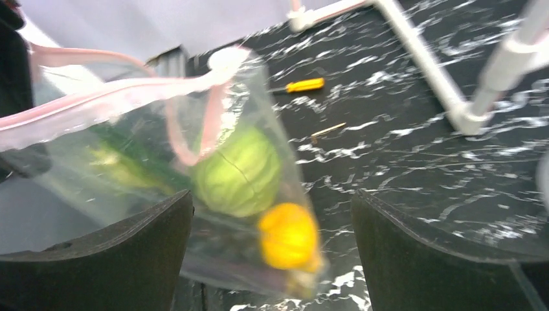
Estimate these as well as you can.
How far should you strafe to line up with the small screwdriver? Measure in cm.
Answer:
About 6.3 centimetres right.
